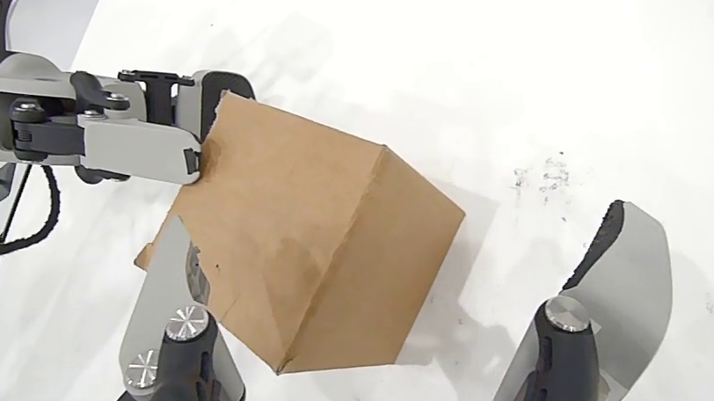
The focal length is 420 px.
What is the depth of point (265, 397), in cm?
22.6
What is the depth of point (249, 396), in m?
0.233
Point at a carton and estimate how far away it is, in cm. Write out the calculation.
Location: (324, 244)
Opposite edges: (247, 347), (356, 137)
Size in pixels = √((356 - 247)² + (347 - 137)²) = 237 px
Physical size ≈ 7.4 cm
Distance from the camera = focal length · physical size / size in pixels = 420 · 7.4 / 237 = 13.1 cm
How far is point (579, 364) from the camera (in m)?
0.076
